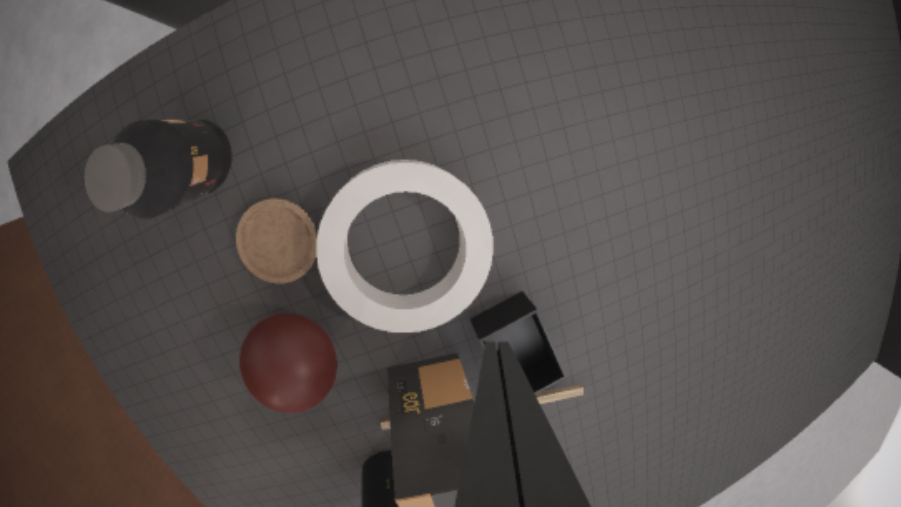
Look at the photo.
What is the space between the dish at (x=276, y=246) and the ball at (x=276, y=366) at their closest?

Approximately 0.020 m

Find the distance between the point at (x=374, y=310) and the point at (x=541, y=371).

Approximately 0.140 m

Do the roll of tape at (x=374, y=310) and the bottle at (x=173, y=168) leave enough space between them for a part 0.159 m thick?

No

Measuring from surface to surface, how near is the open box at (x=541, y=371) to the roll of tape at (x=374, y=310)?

Approximately 0.020 m

